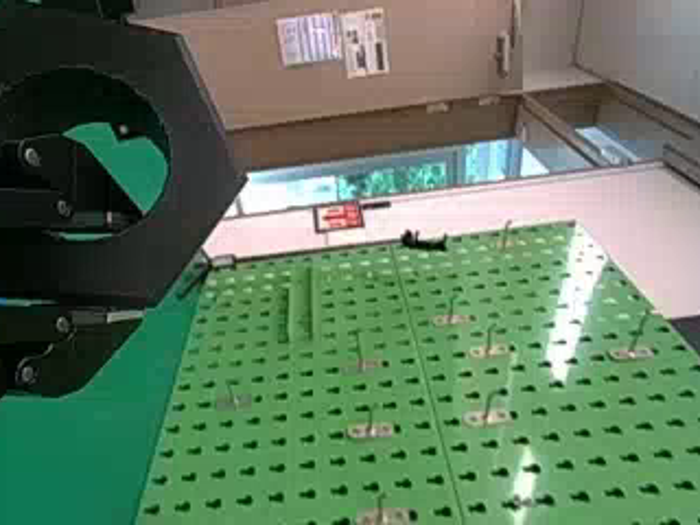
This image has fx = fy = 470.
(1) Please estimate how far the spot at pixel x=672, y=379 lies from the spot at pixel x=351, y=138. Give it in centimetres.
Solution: Approx. 203.9cm.
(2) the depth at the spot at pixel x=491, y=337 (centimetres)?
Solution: Approx. 96.2cm.
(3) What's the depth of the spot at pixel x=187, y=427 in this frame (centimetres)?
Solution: Approx. 85.0cm.
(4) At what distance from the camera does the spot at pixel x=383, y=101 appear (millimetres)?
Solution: Approx. 2477mm.
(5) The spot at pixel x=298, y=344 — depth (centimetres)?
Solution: Approx. 100.0cm.
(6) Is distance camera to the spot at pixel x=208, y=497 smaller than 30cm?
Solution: No.
